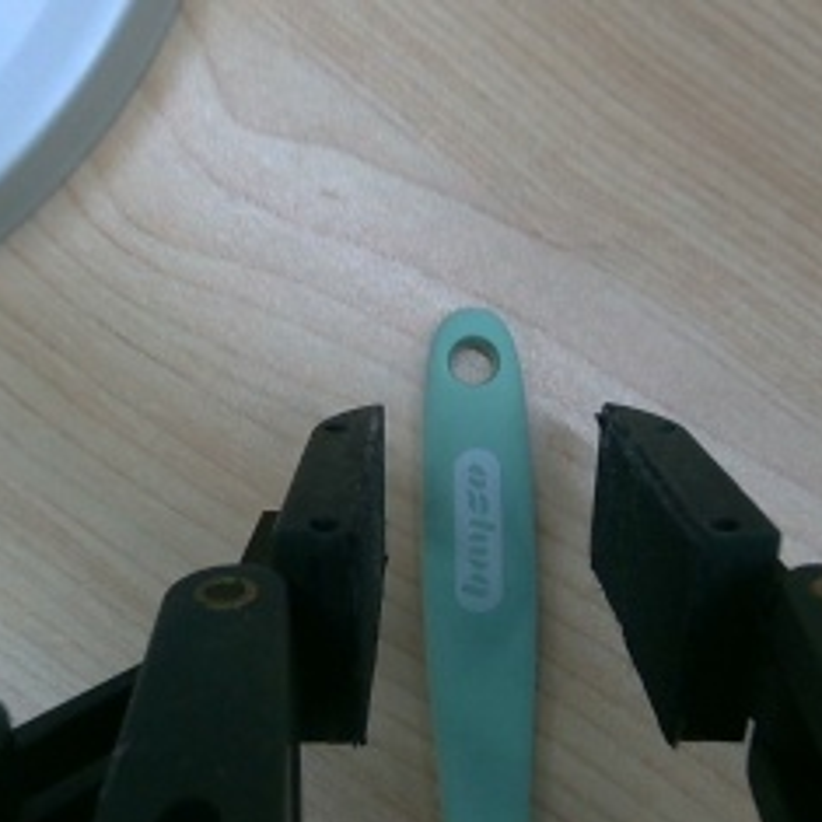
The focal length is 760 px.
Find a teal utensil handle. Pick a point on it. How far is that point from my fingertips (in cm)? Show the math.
Where the fingertips would meet: pixel (489, 463), depth ≈ 11.2 cm
Teal utensil handle: pixel (480, 526), depth ≈ 11.9 cm
Forward = object depth - fingertip depth = 11.9 - 11.2 = 0.7 cm
Right of the fingertips ≈ -0.1 cm
Down from the fingertips ≈ 1.0 cm
Total distance = √(forward² + right² + down²) = √(0.7² + (-0.1)² + 1.0²) = 1.2 cm
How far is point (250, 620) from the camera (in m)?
0.06
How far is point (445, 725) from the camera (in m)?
0.12
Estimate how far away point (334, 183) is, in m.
0.13
